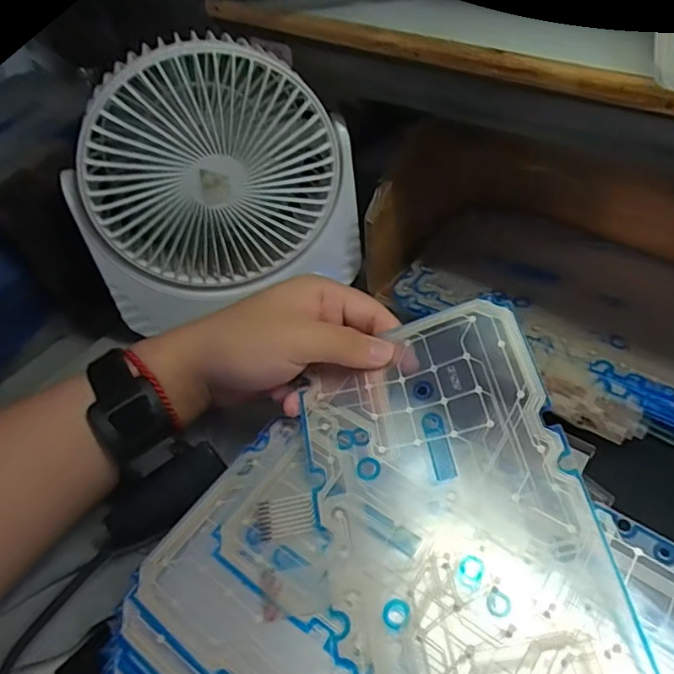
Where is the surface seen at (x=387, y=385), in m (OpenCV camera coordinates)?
(0.028, 0.027, 0.313)

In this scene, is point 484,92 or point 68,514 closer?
point 484,92

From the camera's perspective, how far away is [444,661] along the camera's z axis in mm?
235

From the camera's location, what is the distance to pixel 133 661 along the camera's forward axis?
256mm

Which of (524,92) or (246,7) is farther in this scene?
(246,7)

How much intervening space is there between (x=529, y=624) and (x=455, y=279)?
247mm

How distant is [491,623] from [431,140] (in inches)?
12.78

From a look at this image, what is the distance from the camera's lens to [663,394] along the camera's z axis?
0.34 meters

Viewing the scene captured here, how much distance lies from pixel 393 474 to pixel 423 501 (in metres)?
0.02

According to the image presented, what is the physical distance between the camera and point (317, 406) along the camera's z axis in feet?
1.02

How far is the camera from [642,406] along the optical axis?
333mm

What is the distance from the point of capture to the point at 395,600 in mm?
249

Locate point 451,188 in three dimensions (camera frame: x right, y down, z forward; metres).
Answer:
(0.090, -0.117, 0.441)

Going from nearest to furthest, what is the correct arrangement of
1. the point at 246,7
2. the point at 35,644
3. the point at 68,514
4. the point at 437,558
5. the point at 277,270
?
1. the point at 437,558
2. the point at 35,644
3. the point at 68,514
4. the point at 246,7
5. the point at 277,270

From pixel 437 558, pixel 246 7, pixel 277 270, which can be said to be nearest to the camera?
pixel 437 558

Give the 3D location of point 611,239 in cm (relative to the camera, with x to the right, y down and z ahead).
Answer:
(21.6, -7.7, 44.0)

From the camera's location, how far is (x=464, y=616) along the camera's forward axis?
0.804ft

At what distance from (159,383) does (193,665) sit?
0.465 ft

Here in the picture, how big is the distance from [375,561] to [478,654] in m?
0.06

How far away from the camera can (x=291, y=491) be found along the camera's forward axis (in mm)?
290

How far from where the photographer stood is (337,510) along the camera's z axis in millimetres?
277

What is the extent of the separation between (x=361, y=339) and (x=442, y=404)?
0.06 m

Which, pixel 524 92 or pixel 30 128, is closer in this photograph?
pixel 524 92
